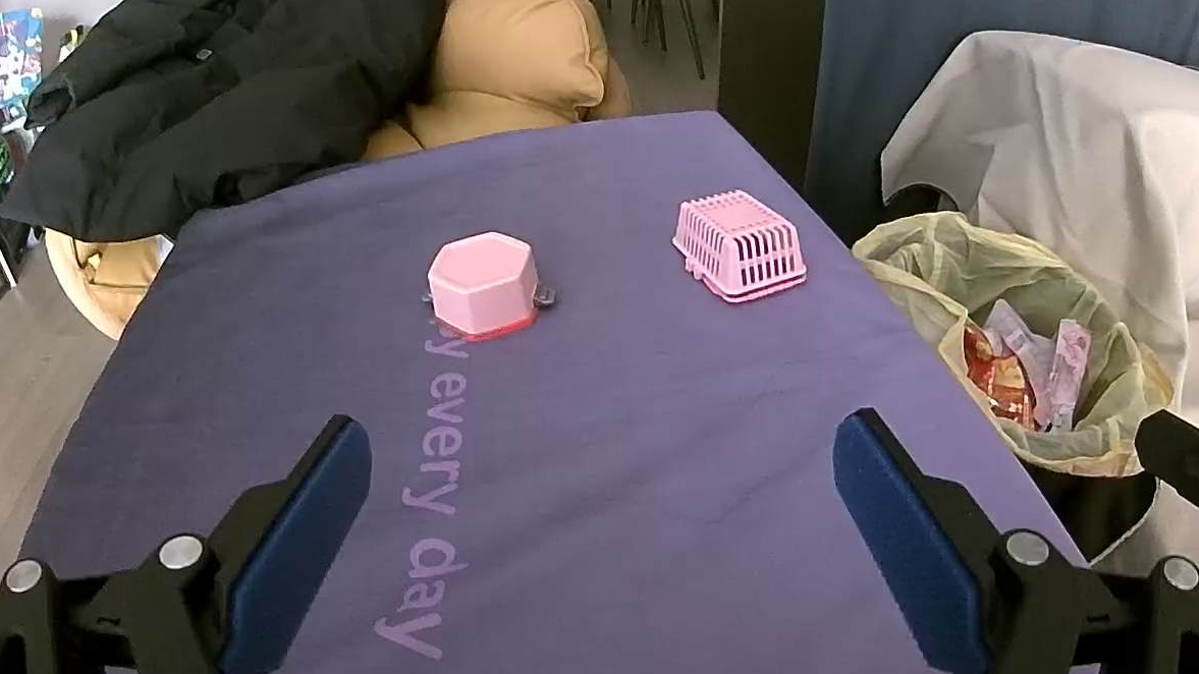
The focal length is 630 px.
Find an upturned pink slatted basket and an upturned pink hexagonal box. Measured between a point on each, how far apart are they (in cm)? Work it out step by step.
Upturned pink slatted basket: at (739, 245), depth ≈ 36.3 cm
Upturned pink hexagonal box: at (484, 286), depth ≈ 34.9 cm
Difference in the image plane ≈ 14.9 cm
Depth difference = 36.3 - 34.9 = 1.4 cm
Distance = √(difference in the image plane² + depth difference²) = √(14.9² + 1.4²) = 15.0 cm
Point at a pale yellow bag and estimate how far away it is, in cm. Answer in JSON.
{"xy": [942, 261], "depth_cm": 43.4}
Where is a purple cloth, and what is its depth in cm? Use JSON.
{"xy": [606, 424], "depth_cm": 29.6}
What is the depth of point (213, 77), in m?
0.598
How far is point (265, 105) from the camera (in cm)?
53.9
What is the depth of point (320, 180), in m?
0.539
